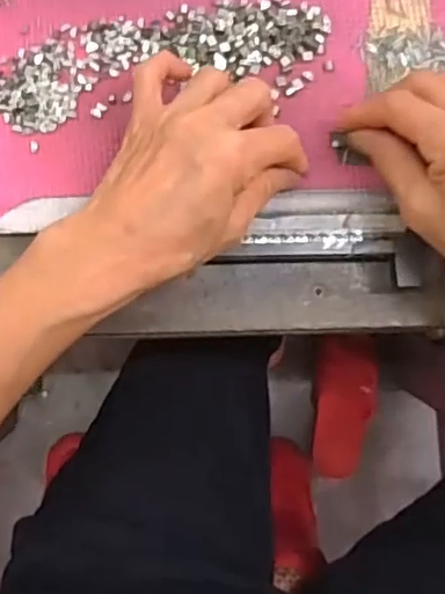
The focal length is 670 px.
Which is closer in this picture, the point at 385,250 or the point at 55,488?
the point at 385,250

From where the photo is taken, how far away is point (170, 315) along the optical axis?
37.9 cm

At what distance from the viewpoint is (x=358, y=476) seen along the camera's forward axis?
1.062m

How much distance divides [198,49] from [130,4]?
0.174 feet

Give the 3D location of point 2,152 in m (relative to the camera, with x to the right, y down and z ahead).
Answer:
(-0.127, -0.084, 0.370)

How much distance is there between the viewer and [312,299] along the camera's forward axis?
0.388 meters

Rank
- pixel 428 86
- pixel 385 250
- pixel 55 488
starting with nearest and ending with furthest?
pixel 428 86 < pixel 385 250 < pixel 55 488

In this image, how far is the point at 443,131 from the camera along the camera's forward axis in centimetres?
30.9

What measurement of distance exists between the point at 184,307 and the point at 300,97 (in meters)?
0.139

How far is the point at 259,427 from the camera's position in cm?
62.3

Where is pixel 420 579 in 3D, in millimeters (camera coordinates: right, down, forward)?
(153, 219, 573)

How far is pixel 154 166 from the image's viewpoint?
12.05 inches

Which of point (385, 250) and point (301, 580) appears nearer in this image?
point (385, 250)

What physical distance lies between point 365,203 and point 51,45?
0.668 feet

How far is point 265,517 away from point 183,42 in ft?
1.344

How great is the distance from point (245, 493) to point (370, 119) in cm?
35.4

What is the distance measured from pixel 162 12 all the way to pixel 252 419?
0.367 m

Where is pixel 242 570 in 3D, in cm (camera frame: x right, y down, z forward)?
(1.3, 20.4, 53.6)

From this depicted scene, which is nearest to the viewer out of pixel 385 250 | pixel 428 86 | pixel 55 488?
pixel 428 86

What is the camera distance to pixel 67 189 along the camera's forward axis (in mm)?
373

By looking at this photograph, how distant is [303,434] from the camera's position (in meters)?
1.071

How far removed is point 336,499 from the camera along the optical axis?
106.0 centimetres
